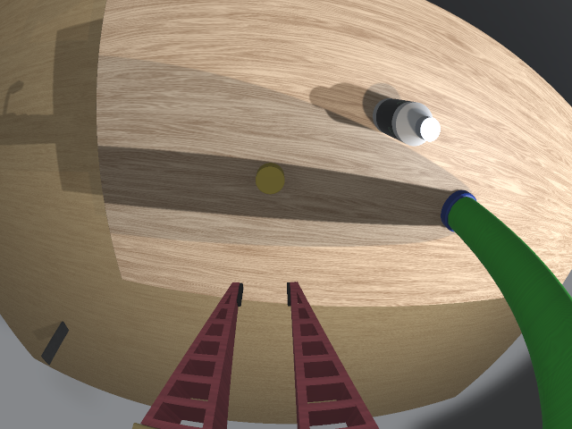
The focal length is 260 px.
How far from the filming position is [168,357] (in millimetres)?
2212

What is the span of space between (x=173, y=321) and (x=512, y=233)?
7.416ft

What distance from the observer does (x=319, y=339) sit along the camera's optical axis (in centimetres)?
10.2

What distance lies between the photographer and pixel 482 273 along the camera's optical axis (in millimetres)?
557

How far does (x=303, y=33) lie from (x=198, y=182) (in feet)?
0.96

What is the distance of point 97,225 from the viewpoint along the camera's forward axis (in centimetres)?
145.9

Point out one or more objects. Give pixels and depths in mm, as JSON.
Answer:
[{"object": "cylinder", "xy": [270, 178], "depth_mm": 390}, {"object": "bottle", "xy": [406, 121], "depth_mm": 282}]

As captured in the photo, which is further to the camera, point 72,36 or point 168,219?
point 72,36

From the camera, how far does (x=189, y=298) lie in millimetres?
1778

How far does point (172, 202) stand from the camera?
0.43m

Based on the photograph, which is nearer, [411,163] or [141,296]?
[411,163]

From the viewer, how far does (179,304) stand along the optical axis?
1.81 metres

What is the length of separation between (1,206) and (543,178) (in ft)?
11.39

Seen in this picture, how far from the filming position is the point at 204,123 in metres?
0.37

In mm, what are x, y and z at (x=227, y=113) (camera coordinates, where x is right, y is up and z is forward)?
(-89, 153, 364)

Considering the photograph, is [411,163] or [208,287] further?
[208,287]

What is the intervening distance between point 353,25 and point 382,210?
0.32 meters

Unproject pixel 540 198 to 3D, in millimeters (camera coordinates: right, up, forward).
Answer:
(699, 43, 456)
